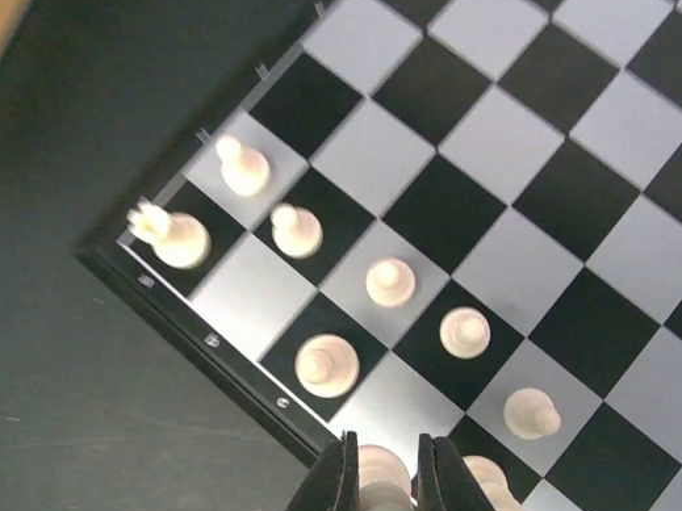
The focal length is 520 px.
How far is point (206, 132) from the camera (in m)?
0.183
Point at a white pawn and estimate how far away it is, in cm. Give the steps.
Pixel: (530, 413)
Edges: (518, 390), (541, 436)
Size in the image = sqrt((541 - 518)**2 + (436 - 390)**2) = 51 px
Real size ~ 1.5 cm
Depth = focal length * real size / size in the image = 520 * 1.5 / 51 = 15.3 cm
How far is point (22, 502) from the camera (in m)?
0.184
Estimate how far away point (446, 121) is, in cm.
17.9
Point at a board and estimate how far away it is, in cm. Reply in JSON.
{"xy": [568, 143], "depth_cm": 17.6}
